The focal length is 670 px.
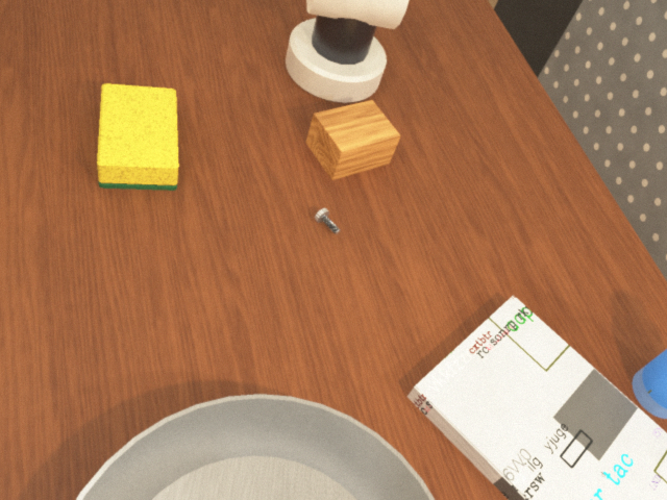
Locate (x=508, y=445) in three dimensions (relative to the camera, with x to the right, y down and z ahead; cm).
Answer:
(12.9, 14.5, 49.1)

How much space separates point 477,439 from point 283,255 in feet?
0.71

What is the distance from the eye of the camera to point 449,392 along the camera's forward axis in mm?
506

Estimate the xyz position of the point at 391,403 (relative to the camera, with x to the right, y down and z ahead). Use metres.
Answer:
(0.044, 0.118, 0.510)

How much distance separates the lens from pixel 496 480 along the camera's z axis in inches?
19.06

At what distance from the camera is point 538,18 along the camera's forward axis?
69.05 inches

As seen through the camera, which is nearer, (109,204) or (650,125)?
(109,204)

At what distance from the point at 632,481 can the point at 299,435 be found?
25.5 centimetres

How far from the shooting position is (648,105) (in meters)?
1.07

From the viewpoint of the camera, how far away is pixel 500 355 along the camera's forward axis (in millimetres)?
537

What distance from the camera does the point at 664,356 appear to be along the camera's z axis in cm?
53.9

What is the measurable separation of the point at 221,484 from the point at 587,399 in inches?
11.54

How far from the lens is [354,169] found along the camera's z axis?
641mm

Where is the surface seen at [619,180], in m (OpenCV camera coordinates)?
(0.498, -0.121, 1.148)

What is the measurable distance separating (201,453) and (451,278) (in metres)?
0.27

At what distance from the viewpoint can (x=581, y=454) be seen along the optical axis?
0.50m

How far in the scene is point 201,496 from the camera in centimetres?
43.6

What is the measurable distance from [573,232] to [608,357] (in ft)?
0.46

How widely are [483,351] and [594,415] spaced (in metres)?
0.10
